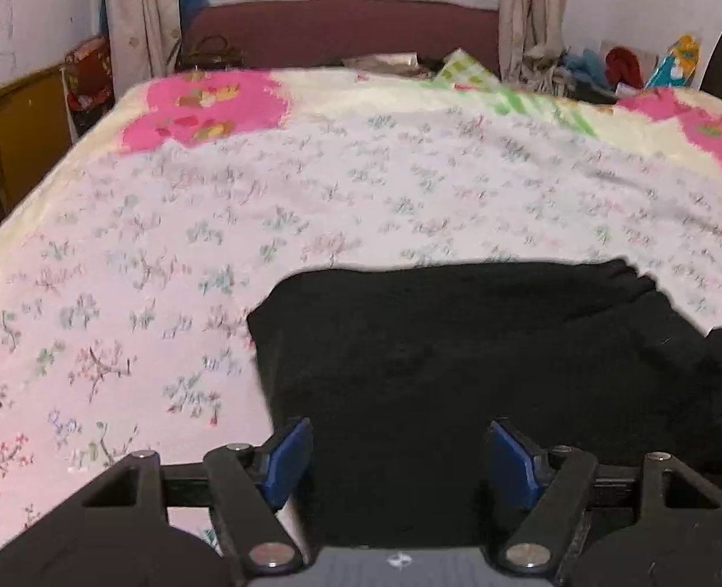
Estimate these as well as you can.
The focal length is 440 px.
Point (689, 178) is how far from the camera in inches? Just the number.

24.9

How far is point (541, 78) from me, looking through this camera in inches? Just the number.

73.6

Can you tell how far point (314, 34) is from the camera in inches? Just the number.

69.7

